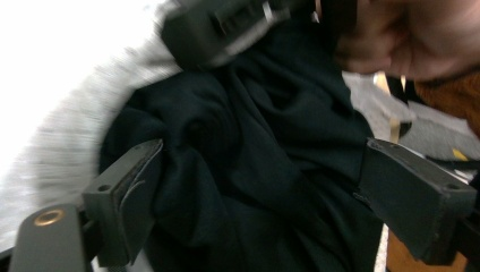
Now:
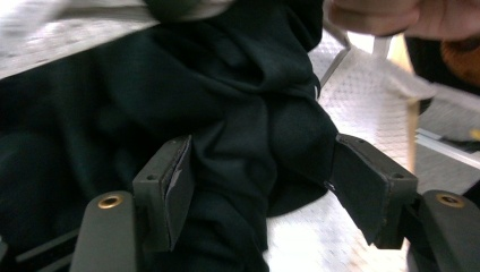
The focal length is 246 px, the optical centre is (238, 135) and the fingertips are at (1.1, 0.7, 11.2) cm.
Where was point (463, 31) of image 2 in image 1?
[428, 75]
